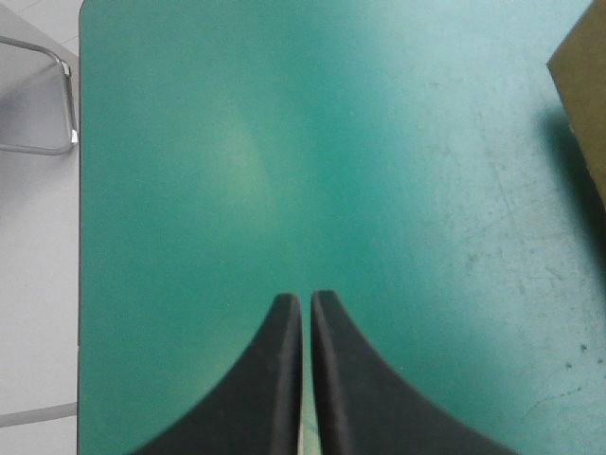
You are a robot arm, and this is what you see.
Operator: What's the camera depth reading for pixel (x=524, y=187)?
Robot: 28.1 centimetres
Operator: Range to pixel (x=131, y=308)?
Robot: 35.4 centimetres
Operator: which is nearer, pixel (x=156, y=303) or pixel (x=552, y=390)
Robot: pixel (x=552, y=390)
